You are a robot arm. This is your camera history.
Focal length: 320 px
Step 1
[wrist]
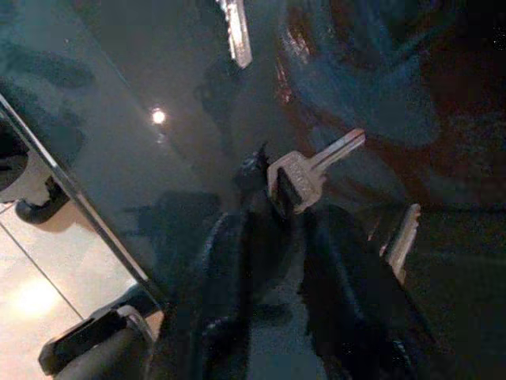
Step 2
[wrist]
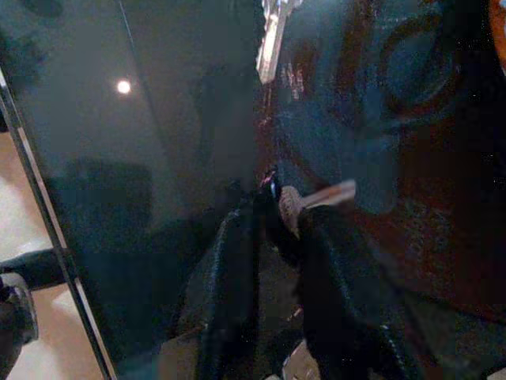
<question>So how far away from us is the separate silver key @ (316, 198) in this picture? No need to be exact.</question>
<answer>approx. 9 cm</answer>
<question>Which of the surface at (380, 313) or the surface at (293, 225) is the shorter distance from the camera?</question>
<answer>the surface at (380, 313)</answer>
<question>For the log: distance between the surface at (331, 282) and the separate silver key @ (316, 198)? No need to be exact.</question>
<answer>approx. 3 cm</answer>
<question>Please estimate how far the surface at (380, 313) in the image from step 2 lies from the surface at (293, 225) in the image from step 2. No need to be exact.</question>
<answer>approx. 3 cm</answer>
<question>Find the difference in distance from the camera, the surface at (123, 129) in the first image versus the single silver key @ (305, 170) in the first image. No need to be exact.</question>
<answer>approx. 3 cm</answer>
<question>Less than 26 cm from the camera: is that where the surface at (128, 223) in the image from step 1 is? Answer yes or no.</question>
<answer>yes</answer>
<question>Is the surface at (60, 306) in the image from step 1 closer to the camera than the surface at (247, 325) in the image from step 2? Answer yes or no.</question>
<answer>no</answer>
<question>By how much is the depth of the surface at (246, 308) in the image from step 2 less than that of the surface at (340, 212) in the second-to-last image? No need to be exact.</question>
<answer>3 cm</answer>
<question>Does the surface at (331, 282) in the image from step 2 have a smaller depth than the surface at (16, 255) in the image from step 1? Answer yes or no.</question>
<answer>yes</answer>
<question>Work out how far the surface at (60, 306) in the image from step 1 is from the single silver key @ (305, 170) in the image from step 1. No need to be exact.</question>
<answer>approx. 77 cm</answer>
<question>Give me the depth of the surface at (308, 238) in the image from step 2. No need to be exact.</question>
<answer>approx. 8 cm</answer>
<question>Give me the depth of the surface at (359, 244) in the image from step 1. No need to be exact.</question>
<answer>approx. 8 cm</answer>
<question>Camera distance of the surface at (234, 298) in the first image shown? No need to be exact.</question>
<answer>approx. 6 cm</answer>
